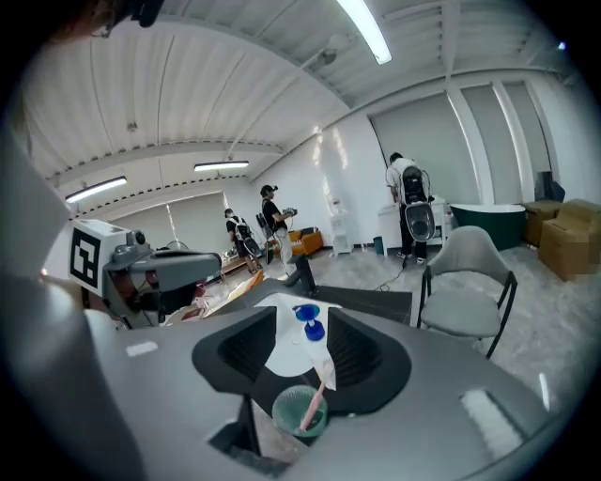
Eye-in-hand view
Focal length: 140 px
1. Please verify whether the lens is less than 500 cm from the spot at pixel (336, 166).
Yes.
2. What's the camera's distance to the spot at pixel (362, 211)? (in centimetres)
269 cm.
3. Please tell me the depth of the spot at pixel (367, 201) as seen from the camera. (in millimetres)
2555 mm.
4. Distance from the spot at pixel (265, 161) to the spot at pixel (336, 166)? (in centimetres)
212 cm.
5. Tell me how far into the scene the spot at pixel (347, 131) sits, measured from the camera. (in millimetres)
2275 mm.
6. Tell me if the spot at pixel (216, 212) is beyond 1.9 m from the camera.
Yes.
